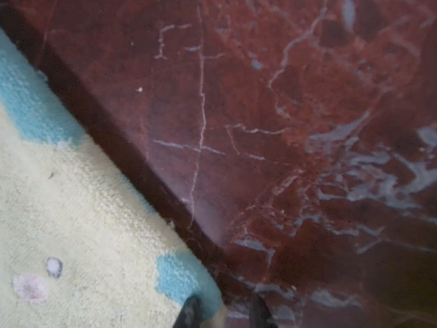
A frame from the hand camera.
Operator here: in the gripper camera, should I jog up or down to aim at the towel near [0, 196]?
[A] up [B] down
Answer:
[A] up
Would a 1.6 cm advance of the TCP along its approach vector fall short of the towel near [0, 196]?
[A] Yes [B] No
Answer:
[A] Yes
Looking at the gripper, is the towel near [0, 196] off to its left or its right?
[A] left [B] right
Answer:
[A] left
